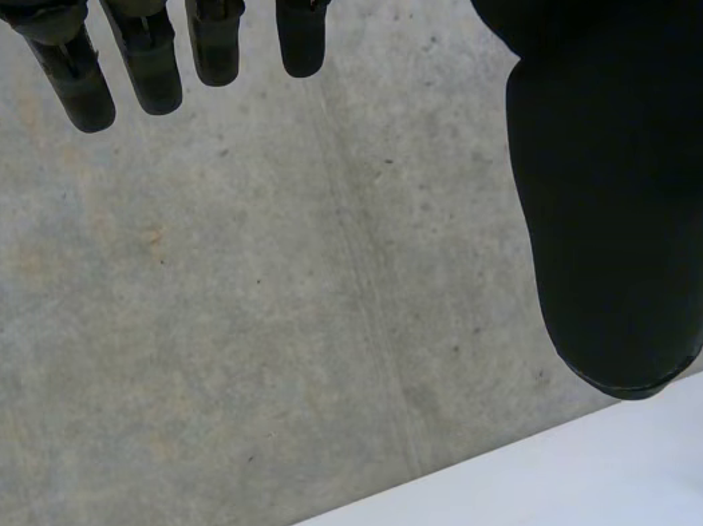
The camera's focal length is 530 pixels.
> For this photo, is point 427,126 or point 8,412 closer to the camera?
point 8,412
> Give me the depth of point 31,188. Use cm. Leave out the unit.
61.5
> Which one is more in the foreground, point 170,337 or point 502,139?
point 170,337
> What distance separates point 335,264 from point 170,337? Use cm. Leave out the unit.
23.1
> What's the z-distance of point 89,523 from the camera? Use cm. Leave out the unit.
61.9
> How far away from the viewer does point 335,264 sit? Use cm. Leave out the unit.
69.9
